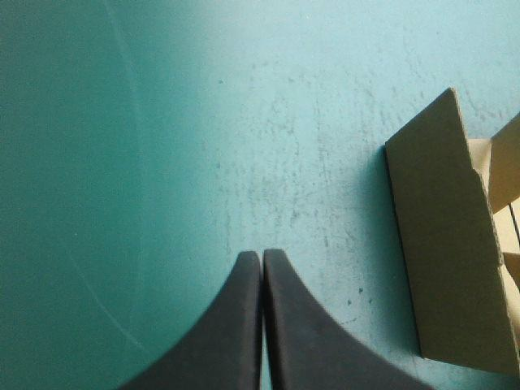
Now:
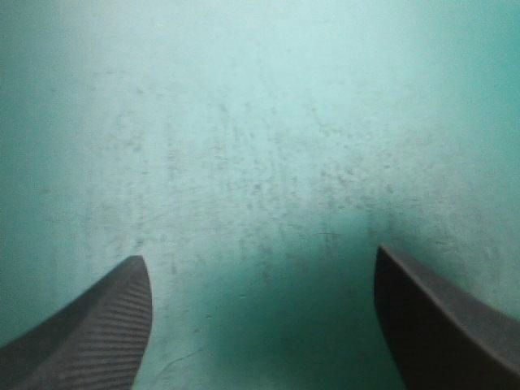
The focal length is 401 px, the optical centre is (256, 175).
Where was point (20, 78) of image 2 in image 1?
[197, 72]
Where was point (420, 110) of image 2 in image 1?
out of view
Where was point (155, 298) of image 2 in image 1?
[309, 267]
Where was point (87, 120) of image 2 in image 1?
[249, 107]
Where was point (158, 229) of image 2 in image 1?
[311, 205]
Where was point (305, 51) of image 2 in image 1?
[455, 33]
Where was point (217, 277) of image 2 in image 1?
[366, 254]
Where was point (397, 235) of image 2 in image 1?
out of view
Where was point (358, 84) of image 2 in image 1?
[517, 64]
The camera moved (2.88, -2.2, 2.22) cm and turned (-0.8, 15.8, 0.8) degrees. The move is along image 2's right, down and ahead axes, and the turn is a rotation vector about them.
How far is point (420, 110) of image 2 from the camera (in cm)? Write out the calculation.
Match in image 1: out of view, so can't triangulate
Depth ≈ 44.7 cm
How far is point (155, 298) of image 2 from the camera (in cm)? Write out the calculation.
Match in image 1: (309, 267)
Lens distortion: small
With the camera's turn undone = (309, 267) rotated by (0.8, -15.8, -0.8) degrees = (199, 261)
Disparity in x = 199 − 155 = 44 px
Pixels from centre = 199 − 256 = -57 px
Depth = (focal length × move right − pixels from centre × move ahead) / disparity = (401 × 2.88 − (-57) × 2.22) / 44 = (1154.88 − (-126.54)) / 44 = 1281.42 / 44 = 29.1 cm
